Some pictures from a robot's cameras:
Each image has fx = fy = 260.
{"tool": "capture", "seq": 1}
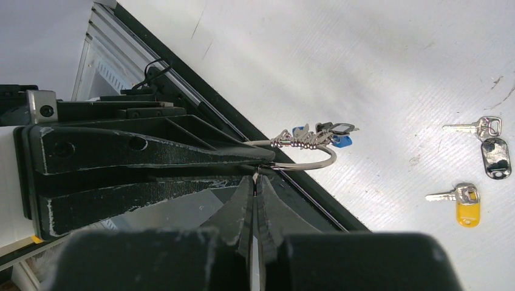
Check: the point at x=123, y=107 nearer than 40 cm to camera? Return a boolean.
true
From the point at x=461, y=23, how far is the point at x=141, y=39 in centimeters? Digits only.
51.5
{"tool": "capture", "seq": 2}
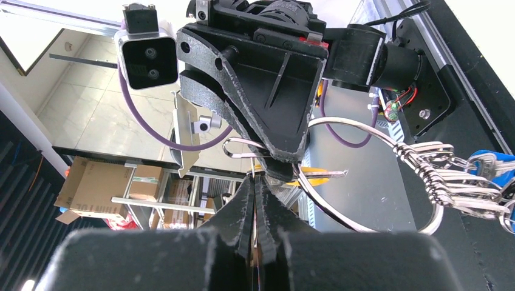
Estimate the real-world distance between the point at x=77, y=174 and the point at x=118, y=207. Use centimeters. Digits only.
50.8
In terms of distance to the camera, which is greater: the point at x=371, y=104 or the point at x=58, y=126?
point at x=58, y=126
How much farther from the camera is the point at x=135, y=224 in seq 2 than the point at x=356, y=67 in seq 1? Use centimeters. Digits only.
238.0
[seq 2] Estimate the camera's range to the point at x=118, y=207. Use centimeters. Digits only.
233.2
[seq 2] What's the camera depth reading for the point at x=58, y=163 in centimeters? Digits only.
255.2
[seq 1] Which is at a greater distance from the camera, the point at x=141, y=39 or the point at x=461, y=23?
point at x=141, y=39
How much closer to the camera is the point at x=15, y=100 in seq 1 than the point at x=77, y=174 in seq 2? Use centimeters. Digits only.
216.9
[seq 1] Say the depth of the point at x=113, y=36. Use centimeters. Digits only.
54.7
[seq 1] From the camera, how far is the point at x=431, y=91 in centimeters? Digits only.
30.8
